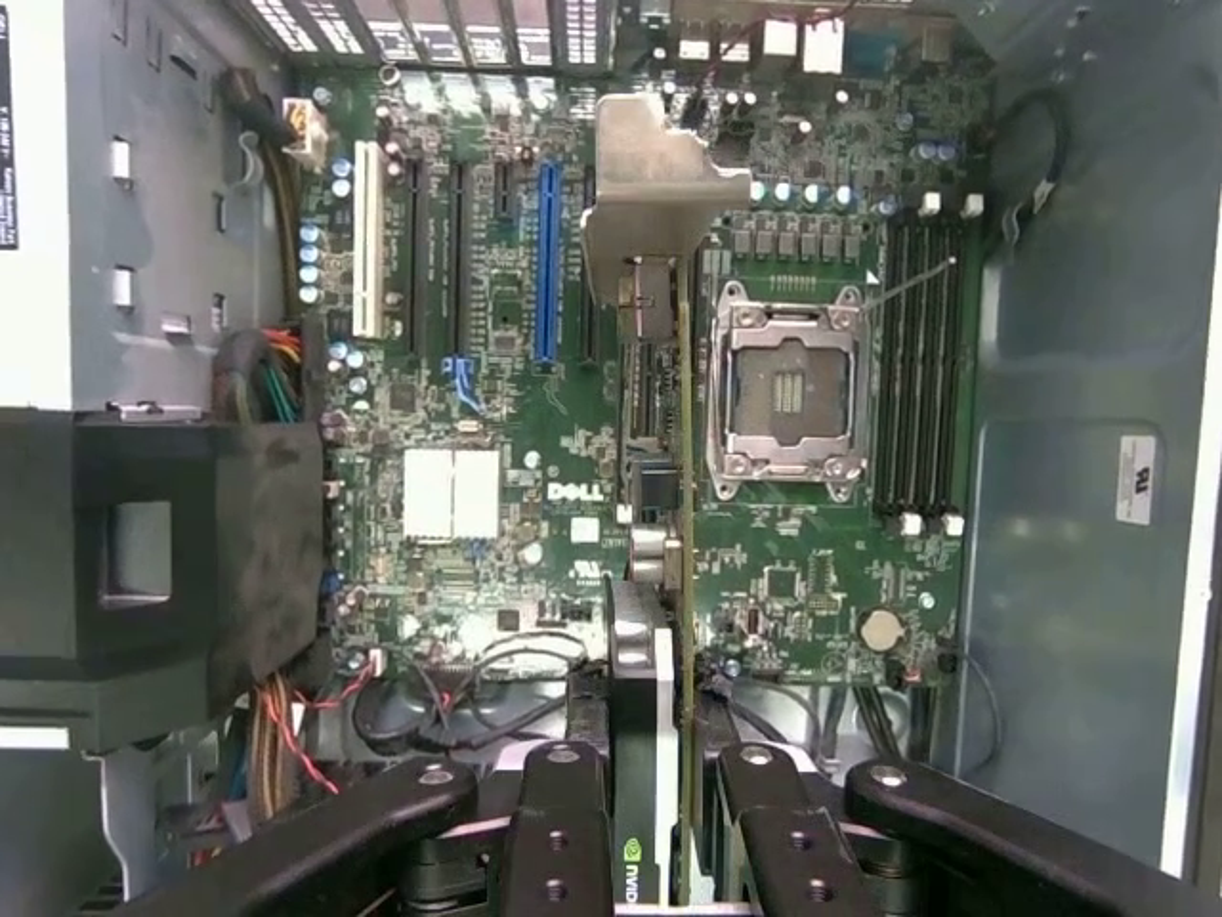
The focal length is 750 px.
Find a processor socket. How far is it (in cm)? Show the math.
Location: (787, 367)
Endpoints: (786, 479), (789, 303)
Span in pixels = √((789 − 786)² + (479 − 303)²) = 176 px
True span ≈ 8.3 cm
Depth = focal length × true span / span in pixels = 750 × 8.3 / 176 = 35.4 cm
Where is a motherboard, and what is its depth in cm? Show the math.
Location: (503, 428)
Endpoints: (330, 346), (971, 358)
Span in pixels = √((971 − 330)² + (358 − 346)²) = 641 px
True span ≈ 30.2 cm
Depth = focal length × true span / span in pixels = 750 × 30.2 / 641 = 35.3 cm
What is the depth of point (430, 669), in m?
0.364
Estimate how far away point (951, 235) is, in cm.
35.2
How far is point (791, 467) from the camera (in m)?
0.358
